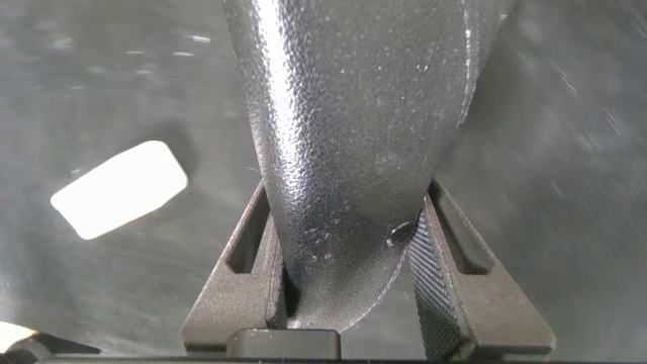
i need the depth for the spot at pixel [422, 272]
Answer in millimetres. 97
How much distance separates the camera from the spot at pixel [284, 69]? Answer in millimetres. 55
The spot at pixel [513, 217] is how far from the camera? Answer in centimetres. 21
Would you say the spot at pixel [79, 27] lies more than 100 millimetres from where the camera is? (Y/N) Y
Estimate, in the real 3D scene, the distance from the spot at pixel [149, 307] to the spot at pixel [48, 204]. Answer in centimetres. 14
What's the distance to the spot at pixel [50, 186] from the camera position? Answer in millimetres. 300
